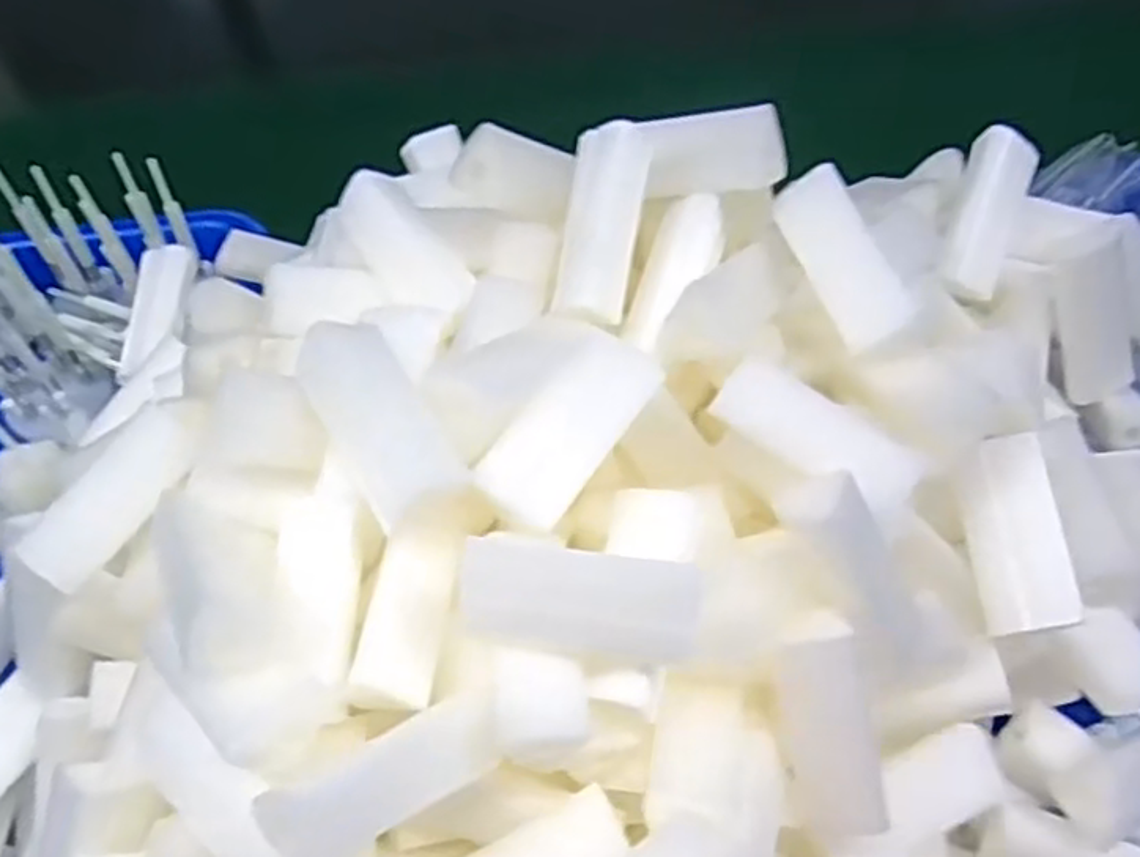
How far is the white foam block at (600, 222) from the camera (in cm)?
23.8
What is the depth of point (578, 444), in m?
0.206
